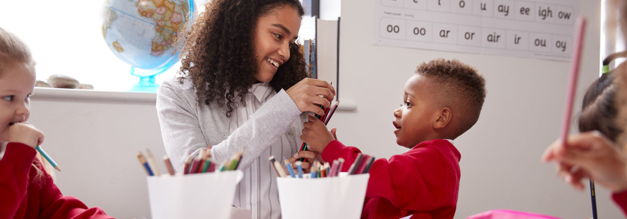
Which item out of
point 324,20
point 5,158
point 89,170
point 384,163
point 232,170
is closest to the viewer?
point 232,170

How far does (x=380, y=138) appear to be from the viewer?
1735 mm

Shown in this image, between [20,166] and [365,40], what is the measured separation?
1238 mm

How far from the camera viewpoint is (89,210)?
864 mm

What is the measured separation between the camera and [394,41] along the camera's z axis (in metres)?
1.75

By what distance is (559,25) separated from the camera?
196 cm

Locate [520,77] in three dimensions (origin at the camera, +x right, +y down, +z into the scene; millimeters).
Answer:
(894, -140, 1920)

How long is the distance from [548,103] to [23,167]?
1.96 meters

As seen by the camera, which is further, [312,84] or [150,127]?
[150,127]

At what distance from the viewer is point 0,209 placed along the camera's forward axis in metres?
0.71

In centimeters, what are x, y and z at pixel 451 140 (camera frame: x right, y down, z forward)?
(52, 12, 167)

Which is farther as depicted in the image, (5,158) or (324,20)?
(324,20)

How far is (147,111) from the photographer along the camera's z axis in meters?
1.49

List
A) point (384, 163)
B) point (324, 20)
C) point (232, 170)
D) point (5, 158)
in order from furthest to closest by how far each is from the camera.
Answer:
point (324, 20) → point (384, 163) → point (5, 158) → point (232, 170)

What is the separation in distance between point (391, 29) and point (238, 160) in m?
1.34

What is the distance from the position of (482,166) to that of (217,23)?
1250 millimetres

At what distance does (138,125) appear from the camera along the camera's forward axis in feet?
4.85

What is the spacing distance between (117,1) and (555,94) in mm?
1810

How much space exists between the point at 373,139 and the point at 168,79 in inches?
32.1

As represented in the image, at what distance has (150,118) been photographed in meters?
1.49

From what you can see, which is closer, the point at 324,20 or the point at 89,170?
the point at 89,170

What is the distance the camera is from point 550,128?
197cm

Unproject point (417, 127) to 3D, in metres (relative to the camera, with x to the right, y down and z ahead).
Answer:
(0.27, 0.05, 1.15)
